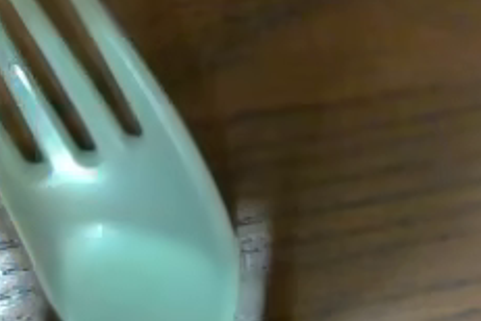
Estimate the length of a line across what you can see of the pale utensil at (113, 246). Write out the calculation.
Physical span ≈ 2.6 cm
Endpoints: (43, 283), (218, 191)
Apparent span = √((218 - 43)² + (283 - 191)²) = 198 px
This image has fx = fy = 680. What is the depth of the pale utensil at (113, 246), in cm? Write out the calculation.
Depth = focal length · physical span / apparent span = 680 · 2.6 / 198 = 8.9 cm
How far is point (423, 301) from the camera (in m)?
0.09
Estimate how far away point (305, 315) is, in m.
0.09
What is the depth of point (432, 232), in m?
0.09
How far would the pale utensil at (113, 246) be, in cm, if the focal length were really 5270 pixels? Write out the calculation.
Depth = focal length · physical span / apparent span = 5270 · 2.6 / 198 = 69.2 cm
